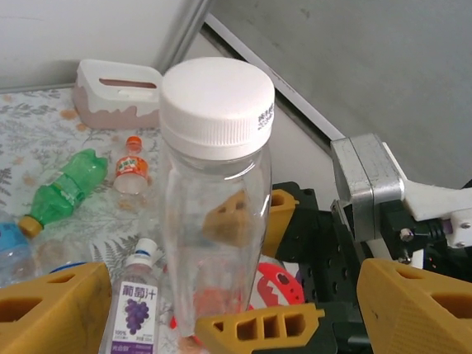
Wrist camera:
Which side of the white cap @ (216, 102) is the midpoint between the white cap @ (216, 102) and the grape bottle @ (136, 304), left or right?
Left.

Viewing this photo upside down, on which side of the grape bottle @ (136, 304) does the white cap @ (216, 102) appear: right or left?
Left.

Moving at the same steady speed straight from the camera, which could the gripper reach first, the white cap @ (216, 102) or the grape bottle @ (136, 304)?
The white cap.

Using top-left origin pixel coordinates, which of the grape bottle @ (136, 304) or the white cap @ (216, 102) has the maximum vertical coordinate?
The grape bottle.

